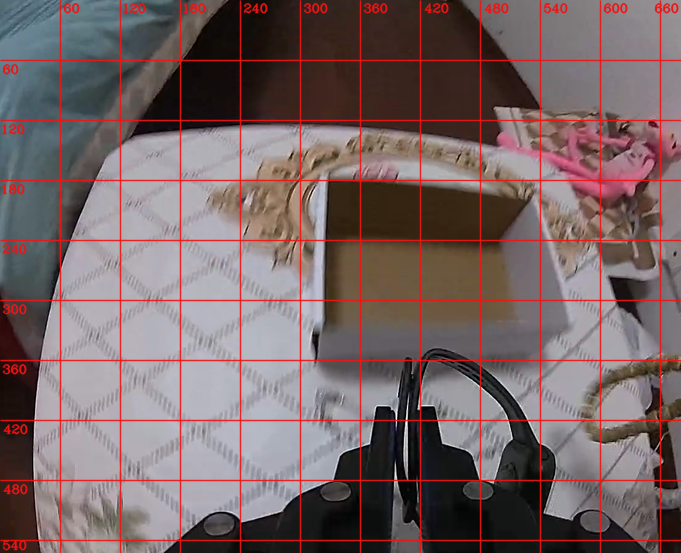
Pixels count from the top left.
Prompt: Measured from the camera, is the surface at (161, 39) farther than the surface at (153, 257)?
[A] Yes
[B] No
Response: A

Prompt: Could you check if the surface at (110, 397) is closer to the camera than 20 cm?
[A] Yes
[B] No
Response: B

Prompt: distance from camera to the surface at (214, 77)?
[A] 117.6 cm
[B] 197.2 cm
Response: A

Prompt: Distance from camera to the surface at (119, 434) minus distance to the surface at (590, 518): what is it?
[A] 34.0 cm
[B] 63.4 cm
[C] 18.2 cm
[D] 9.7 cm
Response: C

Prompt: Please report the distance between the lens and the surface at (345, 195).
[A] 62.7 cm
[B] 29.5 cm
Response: B

